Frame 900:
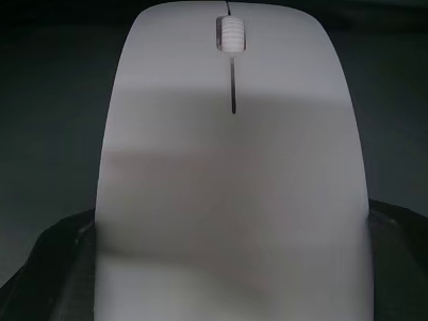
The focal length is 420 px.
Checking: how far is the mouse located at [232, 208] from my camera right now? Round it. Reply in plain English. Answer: Measured from the camera, the mouse located at [232, 208] is 8 cm away.
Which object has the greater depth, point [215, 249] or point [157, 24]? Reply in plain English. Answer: Between point [215, 249] and point [157, 24], the greater distance from the camera belongs to point [157, 24].
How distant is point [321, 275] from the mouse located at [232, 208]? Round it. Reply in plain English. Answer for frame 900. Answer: The direct distance between the mouse located at [232, 208] and point [321, 275] works out to 2 cm.
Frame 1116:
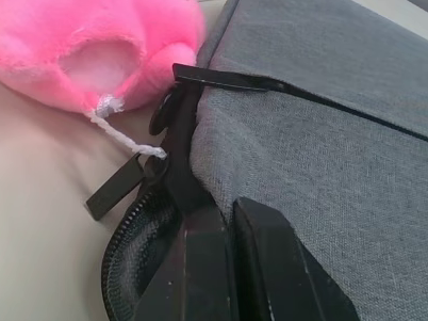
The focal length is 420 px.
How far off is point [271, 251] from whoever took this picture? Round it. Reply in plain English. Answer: The depth of point [271, 251] is 7 cm.
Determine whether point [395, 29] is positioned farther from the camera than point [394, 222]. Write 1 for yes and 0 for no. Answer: 1
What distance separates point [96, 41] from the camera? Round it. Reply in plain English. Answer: The camera sees point [96, 41] at a depth of 15 cm.
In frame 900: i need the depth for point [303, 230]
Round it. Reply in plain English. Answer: The distance from the camera to point [303, 230] is 8 cm.
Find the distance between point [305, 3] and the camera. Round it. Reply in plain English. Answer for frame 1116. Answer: In camera coordinates, point [305, 3] has a depth of 22 cm.
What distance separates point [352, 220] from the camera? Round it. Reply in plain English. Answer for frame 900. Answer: Point [352, 220] is at a depth of 8 cm.
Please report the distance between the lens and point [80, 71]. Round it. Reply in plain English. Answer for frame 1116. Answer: From the lens, point [80, 71] is about 15 cm away.
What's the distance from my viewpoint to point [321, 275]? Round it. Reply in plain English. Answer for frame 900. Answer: As far as I can tell, point [321, 275] is 8 cm from the camera.
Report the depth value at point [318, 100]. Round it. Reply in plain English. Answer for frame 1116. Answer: Point [318, 100] is at a depth of 15 cm.
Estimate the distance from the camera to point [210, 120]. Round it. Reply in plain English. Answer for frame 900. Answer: The estimated depth of point [210, 120] from the camera is 9 cm.
